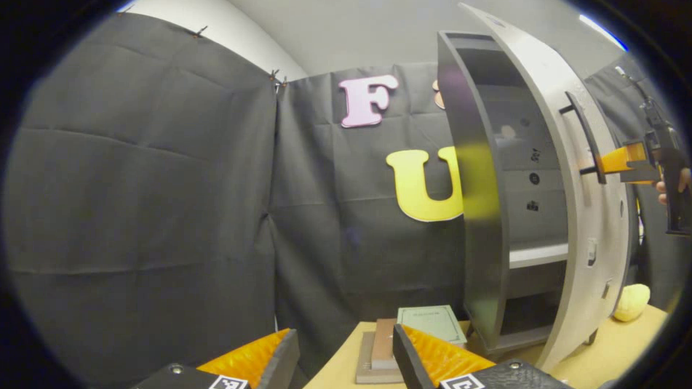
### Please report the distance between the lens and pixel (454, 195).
0.855 m

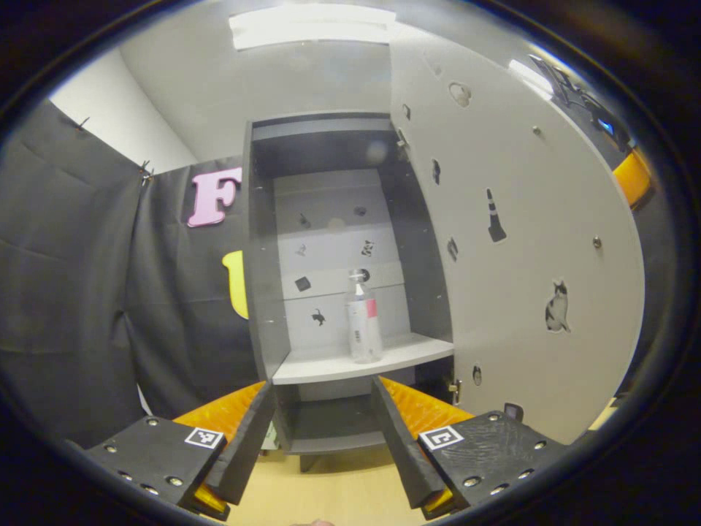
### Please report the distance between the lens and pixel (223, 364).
0.767 m

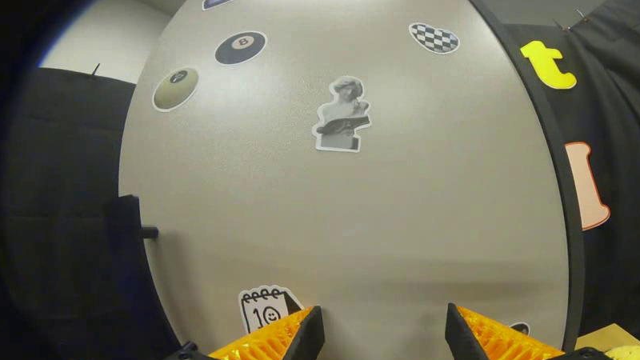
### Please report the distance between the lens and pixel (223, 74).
0.168 m

